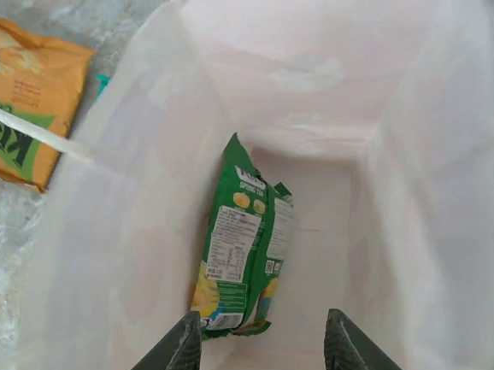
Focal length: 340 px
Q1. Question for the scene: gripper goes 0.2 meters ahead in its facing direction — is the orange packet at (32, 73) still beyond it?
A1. yep

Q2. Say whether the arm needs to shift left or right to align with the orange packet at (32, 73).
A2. left

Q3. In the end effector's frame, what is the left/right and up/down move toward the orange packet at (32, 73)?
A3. 0.253 meters to the left, then 0.045 meters up

